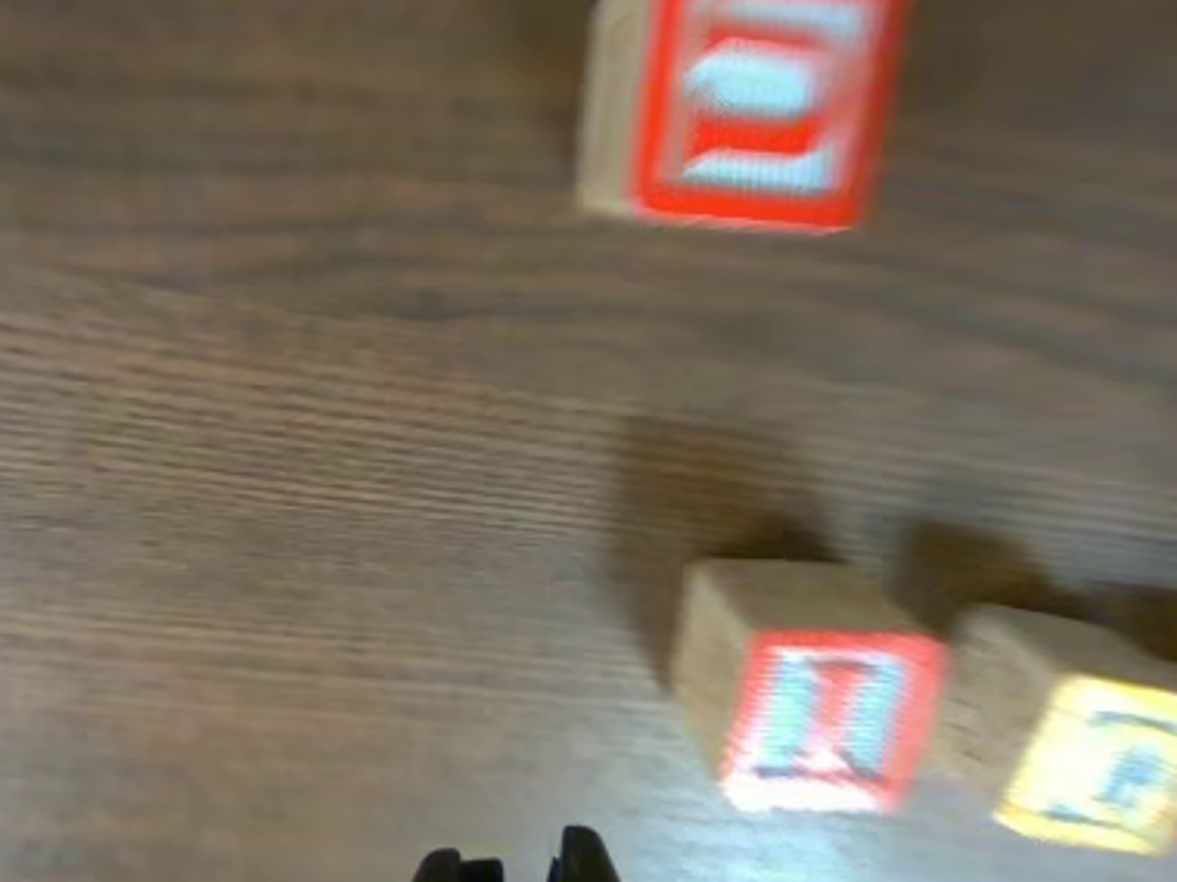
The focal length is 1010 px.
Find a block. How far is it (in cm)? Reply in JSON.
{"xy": [805, 669], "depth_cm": 15.1}
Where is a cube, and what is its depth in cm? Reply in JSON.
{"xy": [1082, 740], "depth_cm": 16.1}
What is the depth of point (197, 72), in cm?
14.0
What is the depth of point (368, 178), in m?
0.15
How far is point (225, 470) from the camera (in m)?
0.16
